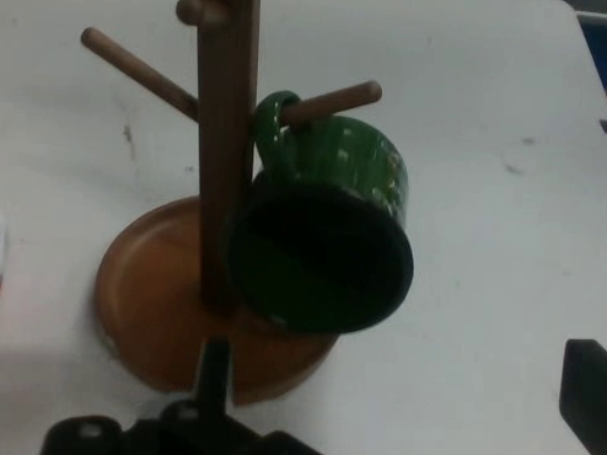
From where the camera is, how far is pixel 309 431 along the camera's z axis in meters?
0.397

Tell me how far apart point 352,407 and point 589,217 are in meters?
0.239

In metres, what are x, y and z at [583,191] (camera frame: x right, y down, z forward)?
(0.202, -0.026, 0.554)

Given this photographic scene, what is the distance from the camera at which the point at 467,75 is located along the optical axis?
0.647 metres

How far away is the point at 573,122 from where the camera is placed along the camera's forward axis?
2.005 ft

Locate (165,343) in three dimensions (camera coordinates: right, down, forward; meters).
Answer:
(-0.076, 0.064, 0.404)

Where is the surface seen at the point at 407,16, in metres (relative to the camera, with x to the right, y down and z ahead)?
(0.097, -0.199, 0.708)

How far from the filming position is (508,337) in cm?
45.3

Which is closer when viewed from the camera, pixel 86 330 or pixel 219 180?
pixel 219 180

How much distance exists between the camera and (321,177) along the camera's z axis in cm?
33.3

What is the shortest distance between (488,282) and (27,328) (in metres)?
0.284

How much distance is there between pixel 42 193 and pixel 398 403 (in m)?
0.274

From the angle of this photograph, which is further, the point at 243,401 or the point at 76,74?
the point at 76,74

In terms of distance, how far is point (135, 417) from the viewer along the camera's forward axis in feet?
1.279

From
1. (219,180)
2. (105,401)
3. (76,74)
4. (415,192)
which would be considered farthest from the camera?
(76,74)

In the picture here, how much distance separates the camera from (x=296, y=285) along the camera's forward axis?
0.376 meters

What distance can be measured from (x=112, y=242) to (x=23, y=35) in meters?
0.285

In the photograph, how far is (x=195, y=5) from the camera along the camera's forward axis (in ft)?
0.862

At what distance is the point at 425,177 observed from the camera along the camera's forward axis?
549 mm

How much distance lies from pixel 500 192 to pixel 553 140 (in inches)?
3.25

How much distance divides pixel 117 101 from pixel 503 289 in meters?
0.323

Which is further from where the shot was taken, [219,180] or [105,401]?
[105,401]

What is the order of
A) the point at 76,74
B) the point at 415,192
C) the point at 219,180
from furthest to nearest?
the point at 76,74, the point at 415,192, the point at 219,180
